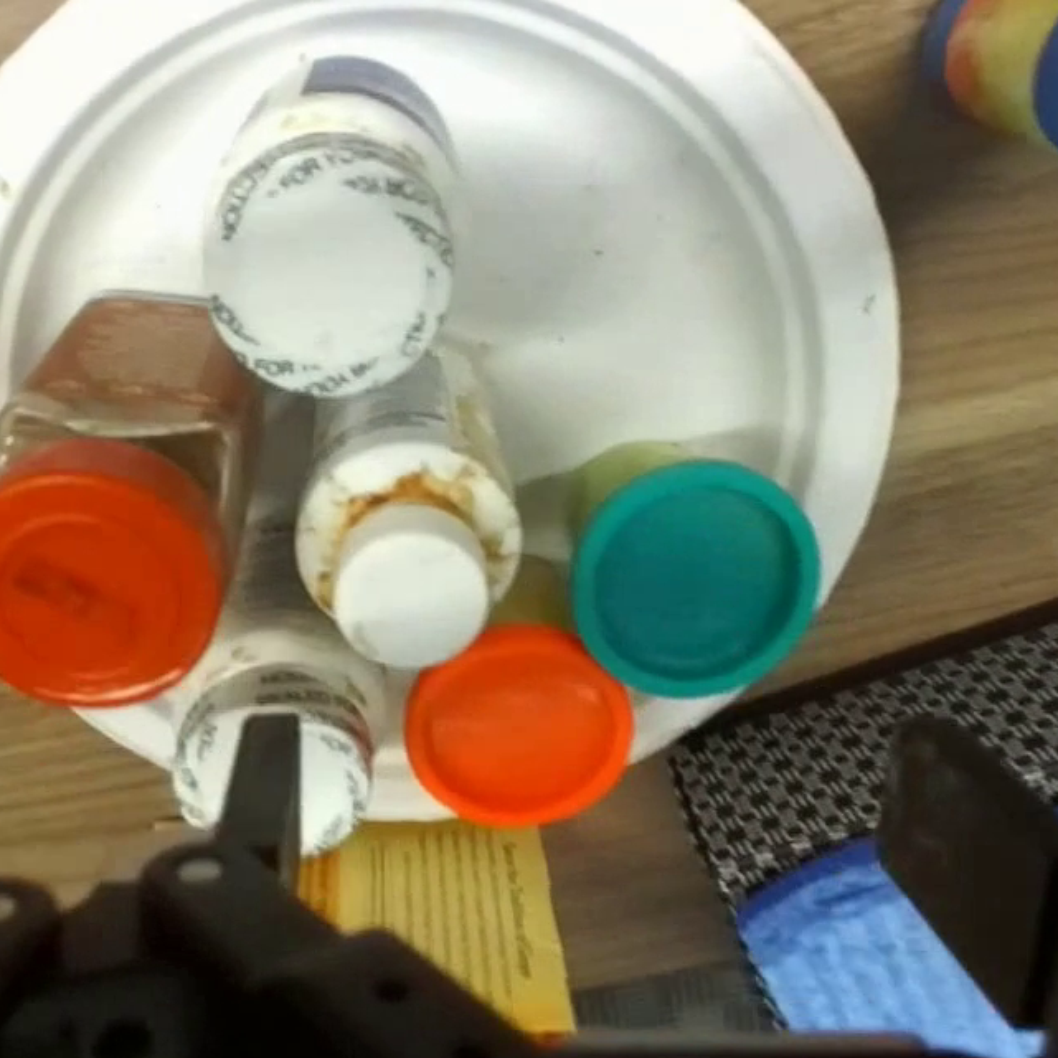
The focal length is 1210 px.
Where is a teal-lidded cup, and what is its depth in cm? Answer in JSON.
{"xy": [694, 580], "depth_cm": 25.2}
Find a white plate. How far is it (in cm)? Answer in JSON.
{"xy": [679, 217], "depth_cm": 26.2}
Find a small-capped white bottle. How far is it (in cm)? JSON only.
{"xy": [413, 580], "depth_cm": 20.4}
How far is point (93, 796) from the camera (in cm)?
34.8
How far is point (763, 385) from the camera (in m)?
0.276
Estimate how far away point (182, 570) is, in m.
0.188
